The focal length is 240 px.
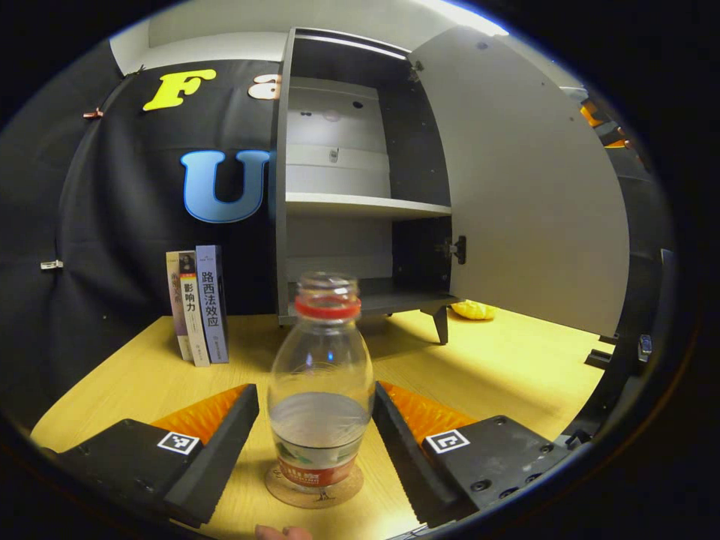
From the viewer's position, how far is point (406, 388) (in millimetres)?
351

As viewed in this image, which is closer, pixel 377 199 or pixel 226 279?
pixel 377 199

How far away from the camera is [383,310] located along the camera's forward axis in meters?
0.421

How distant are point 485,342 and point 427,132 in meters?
0.602

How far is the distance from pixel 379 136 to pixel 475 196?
450 millimetres

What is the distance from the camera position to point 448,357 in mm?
463

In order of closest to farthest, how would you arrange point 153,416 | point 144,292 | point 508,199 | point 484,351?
point 153,416
point 508,199
point 484,351
point 144,292

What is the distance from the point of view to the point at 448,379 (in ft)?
1.242

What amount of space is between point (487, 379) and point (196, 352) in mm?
553

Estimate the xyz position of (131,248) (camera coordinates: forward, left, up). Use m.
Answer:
(0.507, 0.723, 0.085)

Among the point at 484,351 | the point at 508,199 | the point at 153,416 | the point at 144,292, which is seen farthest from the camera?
the point at 144,292

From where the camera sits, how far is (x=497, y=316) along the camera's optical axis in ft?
2.411

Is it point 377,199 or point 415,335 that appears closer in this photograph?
point 377,199

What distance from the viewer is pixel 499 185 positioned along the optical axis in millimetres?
347

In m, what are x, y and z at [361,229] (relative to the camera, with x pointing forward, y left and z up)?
(0.657, -0.005, 0.126)

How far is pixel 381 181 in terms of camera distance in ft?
2.241

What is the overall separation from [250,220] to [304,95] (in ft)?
1.674

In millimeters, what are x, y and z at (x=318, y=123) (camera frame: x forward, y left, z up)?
(583, 98, 497)

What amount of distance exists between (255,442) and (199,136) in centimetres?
95.1

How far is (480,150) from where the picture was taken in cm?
36.4

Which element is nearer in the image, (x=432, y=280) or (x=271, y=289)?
(x=432, y=280)

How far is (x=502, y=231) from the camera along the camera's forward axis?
36.1 centimetres

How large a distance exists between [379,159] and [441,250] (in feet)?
1.278
